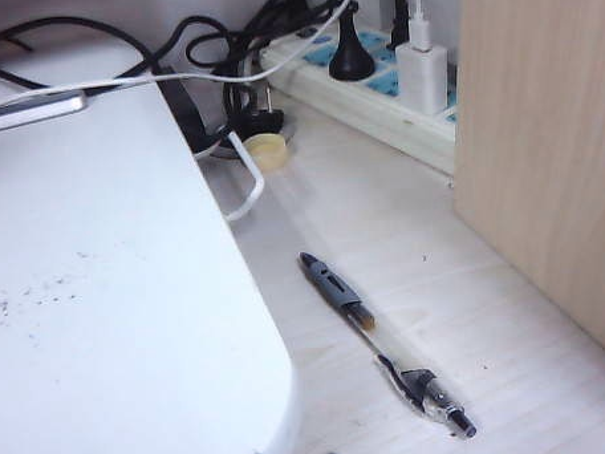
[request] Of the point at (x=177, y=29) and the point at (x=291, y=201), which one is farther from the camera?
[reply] the point at (x=177, y=29)
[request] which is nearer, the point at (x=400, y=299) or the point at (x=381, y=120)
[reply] the point at (x=400, y=299)
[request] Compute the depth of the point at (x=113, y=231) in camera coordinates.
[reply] approx. 29.9 centimeters
